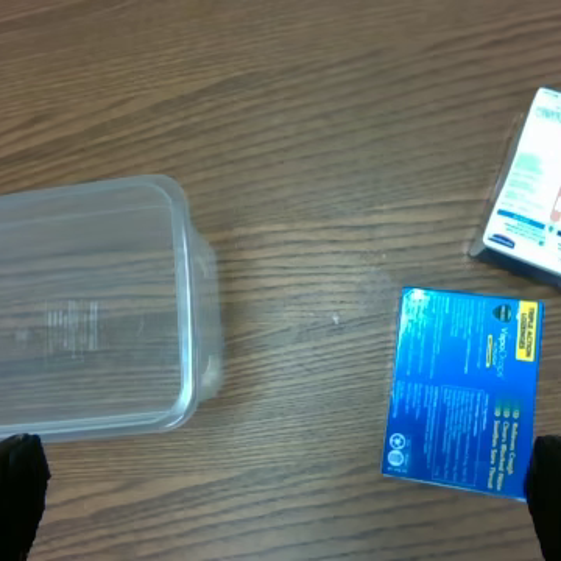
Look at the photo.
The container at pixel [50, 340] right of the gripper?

No

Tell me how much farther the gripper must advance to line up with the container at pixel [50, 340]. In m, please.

About 0.242 m

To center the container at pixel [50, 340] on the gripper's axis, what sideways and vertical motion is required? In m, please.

Left by 0.168 m, down by 0.123 m

